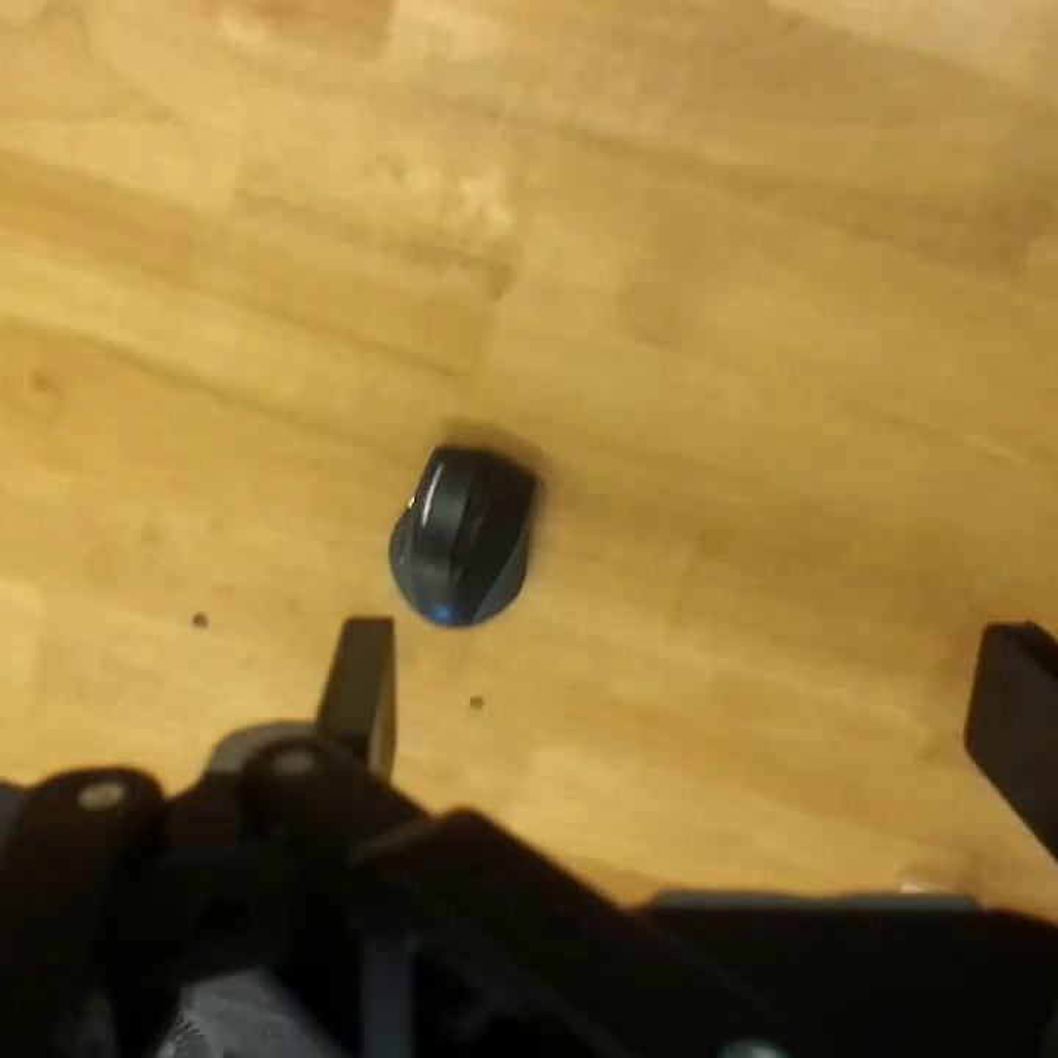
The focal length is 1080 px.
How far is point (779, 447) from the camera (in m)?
0.52
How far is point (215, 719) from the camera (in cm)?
62.4
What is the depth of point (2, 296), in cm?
52.3
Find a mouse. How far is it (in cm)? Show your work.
Location: (460, 534)
Endpoints: (448, 626), (474, 449)
Size in pixels = sqrt((474 - 448)**2 + (626 - 449)**2) = 179 px
Actual size ~ 9.1 cm
Depth = focal length * actual size / size in pixels = 1080 * 9.1 / 179 = 54.9 cm
